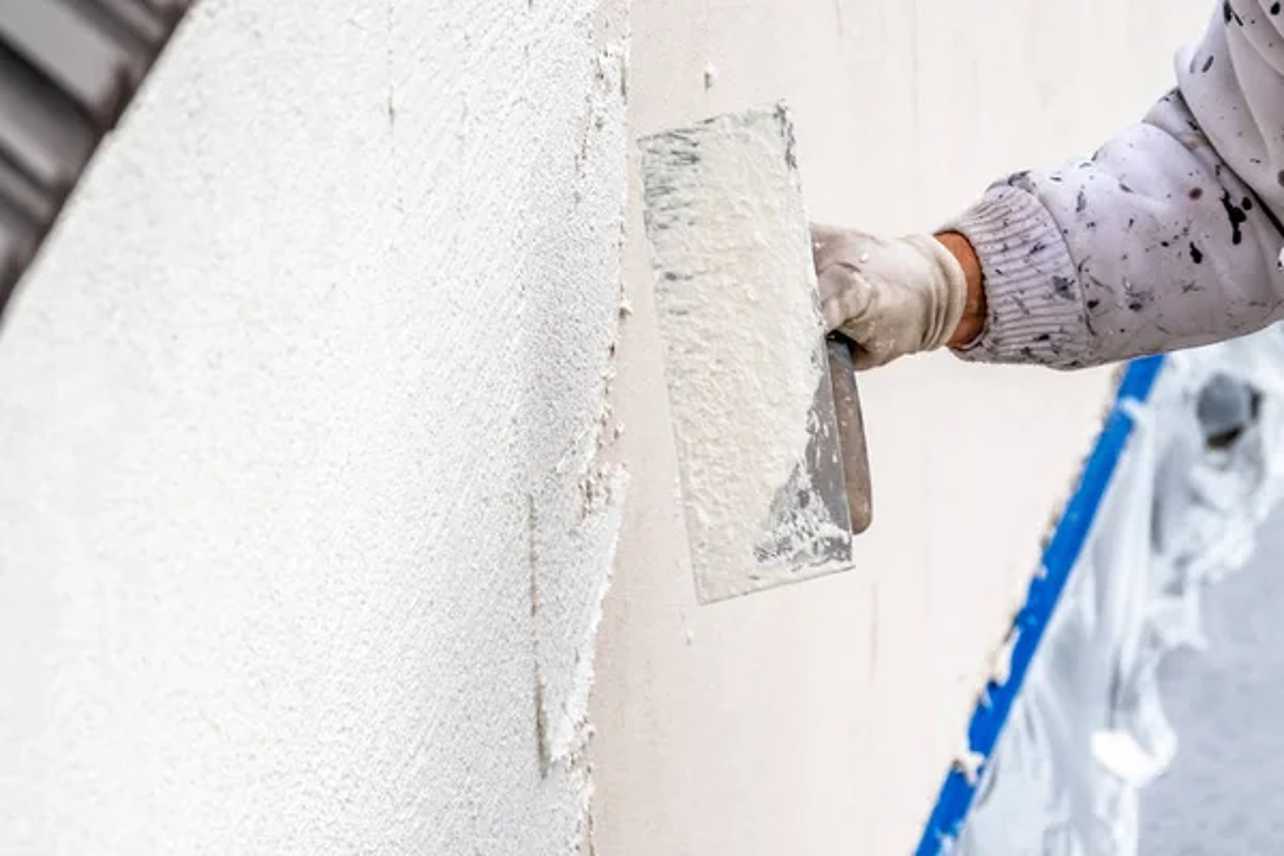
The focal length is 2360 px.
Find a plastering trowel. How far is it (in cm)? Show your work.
Location: (752, 358)
Edge pixels: (713, 118), (786, 581)
Apparent span = sqrt((786 - 713)^2 + (581 - 118)^2) = 469 px
True span ≈ 26.0 cm
Depth = focal length * true span / apparent span = 2360 * 26.0 / 469 = 130.8 cm
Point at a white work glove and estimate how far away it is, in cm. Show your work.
Location: (887, 292)
Edge pixels: (816, 260), (957, 324)
Apparent span = sqrt((957 - 816)^2 + (324 - 260)^2) = 155 px
True span ≈ 10.1 cm
Depth = focal length * true span / apparent span = 2360 * 10.1 / 155 = 153.8 cm
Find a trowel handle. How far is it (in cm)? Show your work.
Location: (850, 433)
Edge pixels: (835, 334), (863, 531)
Apparent span = sqrt((863 - 835)^2 + (531 - 334)^2) = 199 px
True span ≈ 11.7 cm
Depth = focal length * true span / apparent span = 2360 * 11.7 / 199 = 138.8 cm
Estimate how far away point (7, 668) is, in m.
0.82
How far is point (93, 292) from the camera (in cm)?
84.3
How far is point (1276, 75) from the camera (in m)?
1.53
